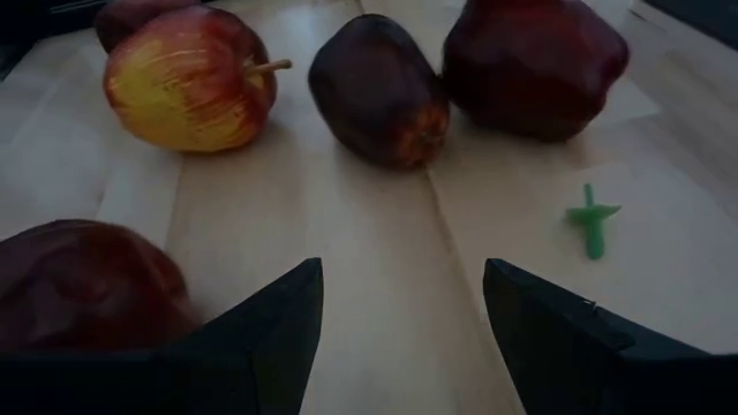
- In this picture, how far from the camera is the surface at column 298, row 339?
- 0.081 m
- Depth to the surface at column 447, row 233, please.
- 0.169 m
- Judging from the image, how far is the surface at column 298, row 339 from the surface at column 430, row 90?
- 0.130 m
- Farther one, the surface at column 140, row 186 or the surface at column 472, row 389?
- the surface at column 140, row 186
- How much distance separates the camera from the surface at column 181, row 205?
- 0.203 m
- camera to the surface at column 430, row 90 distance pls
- 0.171 m
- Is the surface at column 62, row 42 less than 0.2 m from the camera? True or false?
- false
